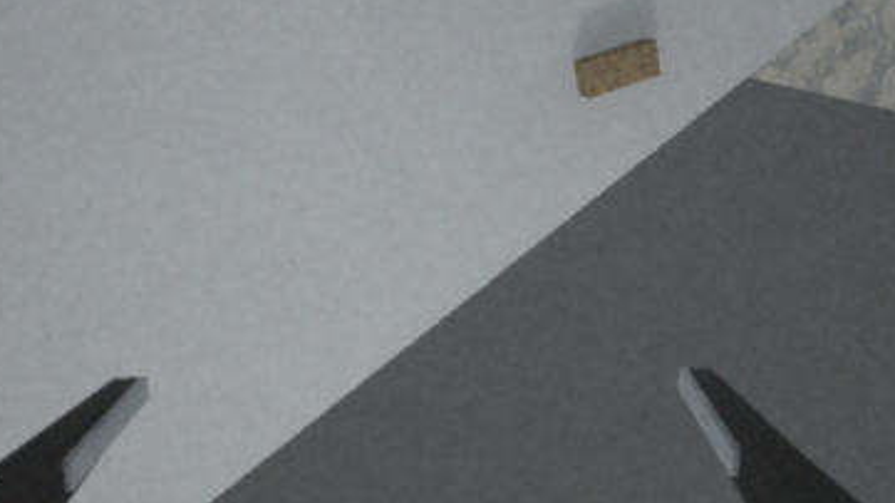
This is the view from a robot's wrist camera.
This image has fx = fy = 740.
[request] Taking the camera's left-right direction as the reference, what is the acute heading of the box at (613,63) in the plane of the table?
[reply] ~14°
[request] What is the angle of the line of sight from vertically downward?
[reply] ~29°
